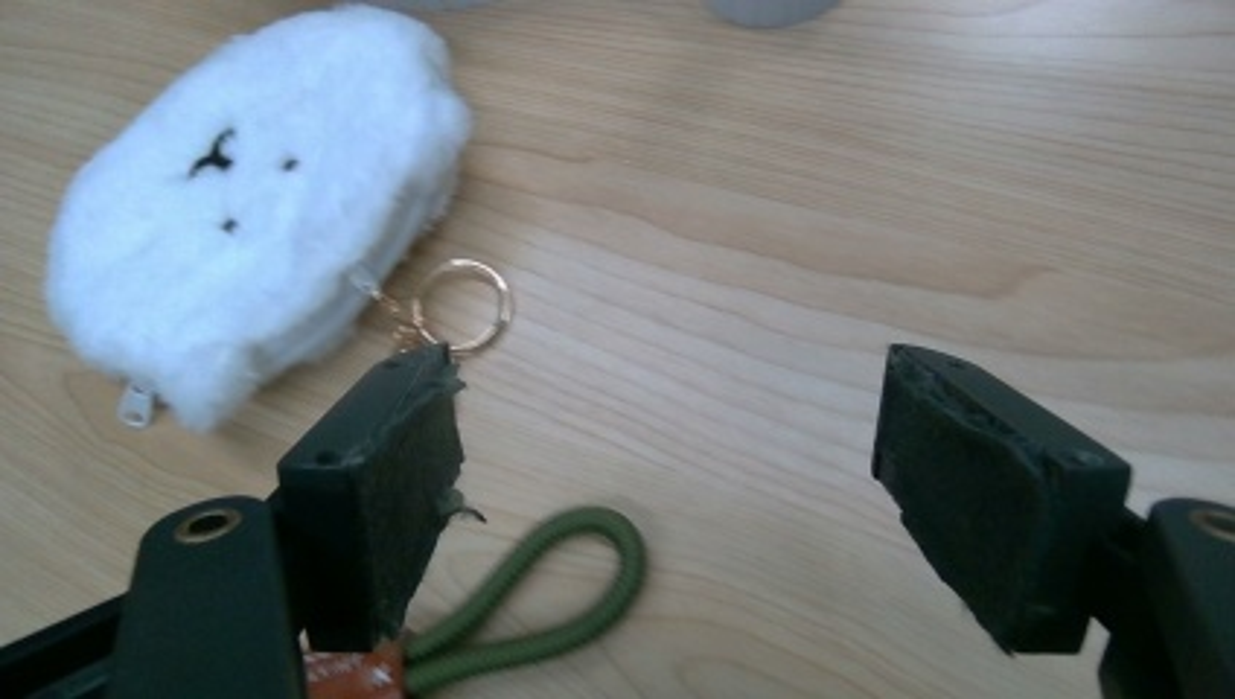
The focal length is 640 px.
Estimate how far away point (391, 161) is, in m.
0.176
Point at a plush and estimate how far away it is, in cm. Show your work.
Position in the image: (246, 211)
Edge pixels: (92, 363), (441, 41)
Size in pixels = √((441 − 92)² + (363 − 41)²) = 475 px
True size ≈ 14.4 cm
Distance from the camera = focal length × true size / size in pixels = 640 × 14.4 / 475 = 19.4 cm
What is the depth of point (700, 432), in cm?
17.0
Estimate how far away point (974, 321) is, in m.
0.167
